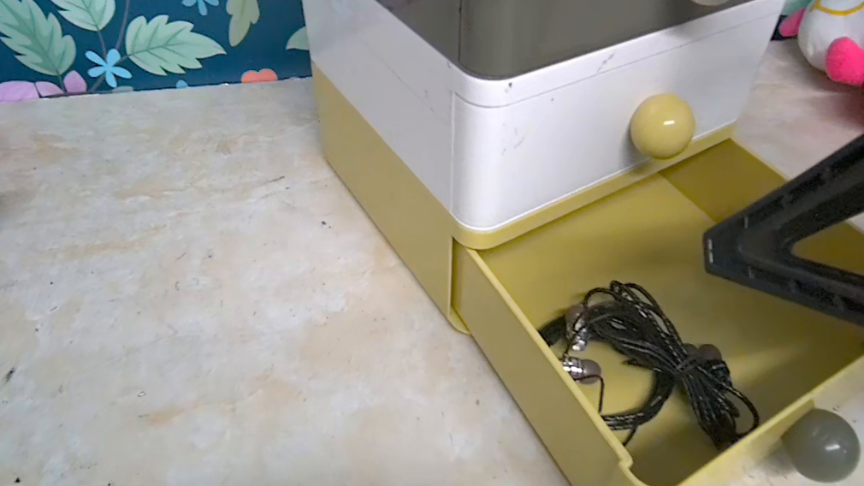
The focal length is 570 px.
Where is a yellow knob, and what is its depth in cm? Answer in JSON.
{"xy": [662, 121], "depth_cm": 26.1}
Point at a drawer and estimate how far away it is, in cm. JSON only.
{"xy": [508, 306], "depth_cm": 25.9}
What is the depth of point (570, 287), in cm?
34.1
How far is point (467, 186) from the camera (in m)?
0.25
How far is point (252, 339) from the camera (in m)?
0.32
